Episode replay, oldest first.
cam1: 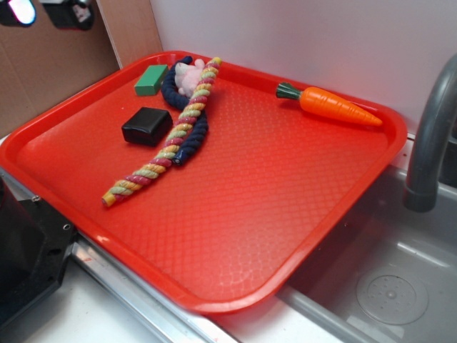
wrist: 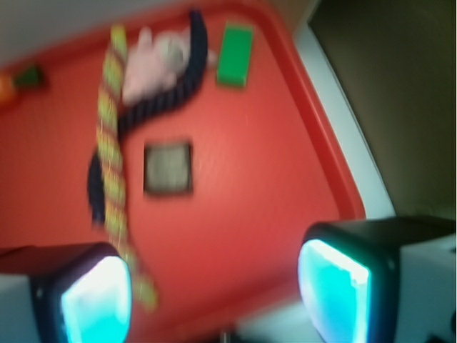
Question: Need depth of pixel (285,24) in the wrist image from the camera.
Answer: 25.2cm

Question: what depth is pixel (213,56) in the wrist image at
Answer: 24.9cm

